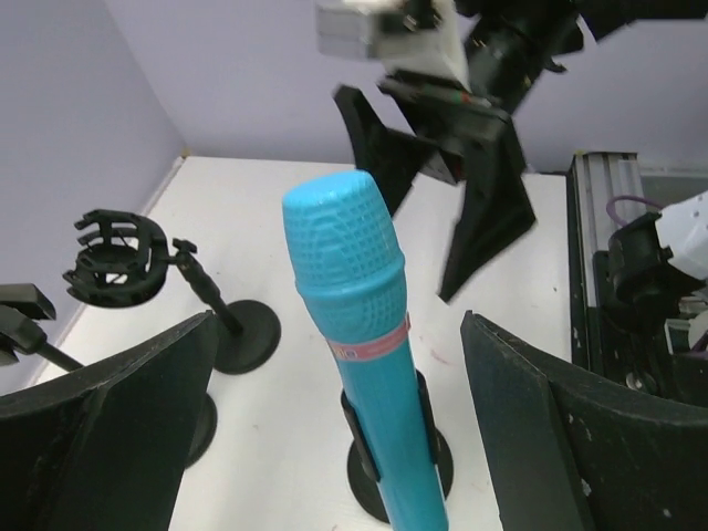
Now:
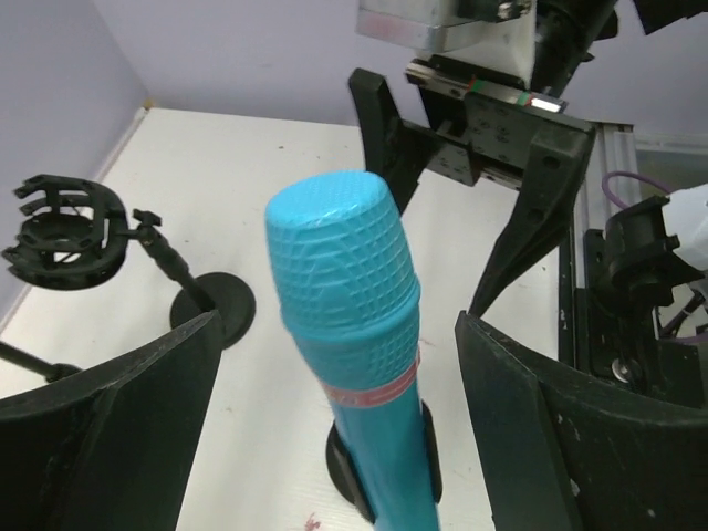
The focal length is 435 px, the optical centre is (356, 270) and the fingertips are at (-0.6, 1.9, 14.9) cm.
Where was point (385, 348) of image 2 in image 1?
[376, 303]
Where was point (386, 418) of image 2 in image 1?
[382, 372]
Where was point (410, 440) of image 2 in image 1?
[407, 401]
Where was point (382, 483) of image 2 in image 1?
[384, 439]
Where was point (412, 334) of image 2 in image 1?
[398, 295]
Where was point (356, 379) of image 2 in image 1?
[354, 331]
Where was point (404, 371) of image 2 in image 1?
[394, 328]
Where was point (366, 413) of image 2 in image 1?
[365, 366]
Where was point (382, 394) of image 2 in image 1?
[376, 347]
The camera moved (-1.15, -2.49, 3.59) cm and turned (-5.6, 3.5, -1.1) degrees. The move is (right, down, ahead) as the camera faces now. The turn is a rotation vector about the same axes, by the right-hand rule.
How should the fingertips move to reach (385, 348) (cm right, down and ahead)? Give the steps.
Match in image 1: (376, 303)
Lens distortion: small
Corrected for the turn = (376, 303) rotated by (5.6, -3.5, 1.1) degrees = (349, 261)
Shift in y = 261 - 348 = -87 px
Pixels from centre = 261 - 270 = -9 px
Depth = (focal length * move down - pixels from centre * move ahead) / shift = (435 * (-2.49) - (-9) * 3.59) / (-87) = (-1083.15 - (-32.31)) / (-87) = -1050.84 / (-87) = 12.1 cm
Right of the camera = (x - centre x) * depth / focal length = (385 - 356) * 12.1 / 435 = 0.8 cm
Down from the camera = (y - centre y) * depth / focal length = (348 - 270) * 12.1 / 435 = 2.2 cm
Offset = (right, down, depth) - fingertips = (0.8, 2.2, 12.1) - (-0.6, 1.9, 14.9) = (1.4, 0.3, -2.8) cm
Is that point where the fingertips would close? no
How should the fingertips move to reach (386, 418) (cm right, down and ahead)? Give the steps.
Match in image 1: (382, 372)
Lens distortion: small
Corrected for the turn = (382, 372) rotated by (5.6, -3.5, 1.1) degrees = (354, 328)
Shift in y = 328 - 418 = -90 px
Pixels from centre = 328 - 270 = 58 px
Depth = (focal length * move down - pixels from centre * move ahead) / shift = (435 * (-2.49) - 58 * 3.59) / (-90) = (-1083.15 - 208.22) / (-90) = -1291.37 / (-90) = 14.3 cm
Right of the camera = (x - centre x) * depth / focal length = (386 - 356) * 14.3 / 435 = 1.0 cm
Down from the camera = (y - centre y) * depth / focal length = (418 - 270) * 14.3 / 435 = 4.9 cm
Offset = (right, down, depth) - fingertips = (1.0, 4.9, 14.3) - (-0.6, 1.9, 14.9) = (1.6, 3.0, -0.6) cm
Is that point where the fingertips would close? maybe
